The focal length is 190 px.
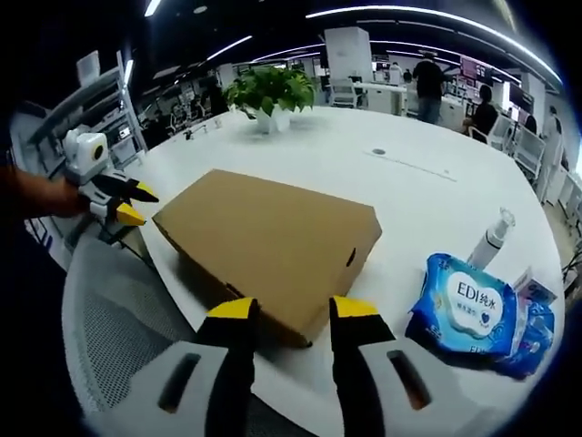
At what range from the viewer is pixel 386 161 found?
0.46 meters

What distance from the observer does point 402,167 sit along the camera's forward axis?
0.43m

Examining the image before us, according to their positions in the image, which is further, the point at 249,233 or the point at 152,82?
the point at 152,82

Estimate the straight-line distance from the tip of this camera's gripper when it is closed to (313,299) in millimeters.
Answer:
18

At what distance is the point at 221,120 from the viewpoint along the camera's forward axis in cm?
132.1

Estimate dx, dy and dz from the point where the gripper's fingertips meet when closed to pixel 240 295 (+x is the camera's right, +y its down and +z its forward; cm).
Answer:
(-5.5, 1.4, 2.3)

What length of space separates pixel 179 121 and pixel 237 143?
5.33 metres

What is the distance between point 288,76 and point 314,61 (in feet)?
18.92

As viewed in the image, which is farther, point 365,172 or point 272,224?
point 365,172

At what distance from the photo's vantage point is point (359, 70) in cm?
387.3

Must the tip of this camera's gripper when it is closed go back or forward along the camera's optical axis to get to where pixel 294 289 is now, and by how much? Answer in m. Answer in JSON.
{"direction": "forward", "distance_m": 0.020}

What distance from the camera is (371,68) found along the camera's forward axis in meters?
3.71

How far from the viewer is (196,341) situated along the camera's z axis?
0.194 feet

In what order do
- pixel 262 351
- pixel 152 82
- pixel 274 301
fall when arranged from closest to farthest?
1. pixel 274 301
2. pixel 262 351
3. pixel 152 82

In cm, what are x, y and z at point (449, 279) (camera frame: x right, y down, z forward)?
(19.1, 7.7, 16.4)

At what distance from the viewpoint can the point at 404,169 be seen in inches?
16.52

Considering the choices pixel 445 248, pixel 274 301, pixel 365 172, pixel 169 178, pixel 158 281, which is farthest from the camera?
pixel 169 178

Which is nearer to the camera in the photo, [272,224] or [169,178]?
[272,224]

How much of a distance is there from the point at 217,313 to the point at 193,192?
0.26 meters

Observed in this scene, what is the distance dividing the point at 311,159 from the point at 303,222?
355 millimetres

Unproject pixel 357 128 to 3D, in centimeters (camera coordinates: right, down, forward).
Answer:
(26.5, -34.7, 68.1)

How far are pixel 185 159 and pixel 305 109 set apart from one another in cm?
77.7

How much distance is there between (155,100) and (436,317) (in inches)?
274.74

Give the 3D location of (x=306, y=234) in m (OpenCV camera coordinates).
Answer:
(0.015, 0.019, 0.188)

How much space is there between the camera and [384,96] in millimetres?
2321

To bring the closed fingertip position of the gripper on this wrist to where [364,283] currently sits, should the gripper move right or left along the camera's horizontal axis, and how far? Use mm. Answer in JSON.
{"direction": "right", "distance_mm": 84}

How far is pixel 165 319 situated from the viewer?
0.21 meters
